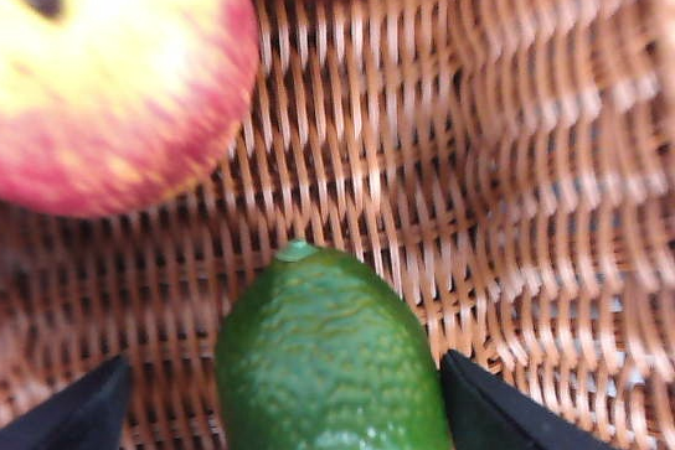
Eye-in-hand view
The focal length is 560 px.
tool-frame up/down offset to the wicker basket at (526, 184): 1.2in up.
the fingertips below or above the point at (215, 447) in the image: Above.
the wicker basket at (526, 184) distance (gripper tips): 3.2in.
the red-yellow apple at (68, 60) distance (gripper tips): 3.0in.
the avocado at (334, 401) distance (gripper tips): 0.7in.
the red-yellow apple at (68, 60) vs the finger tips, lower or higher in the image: Higher.
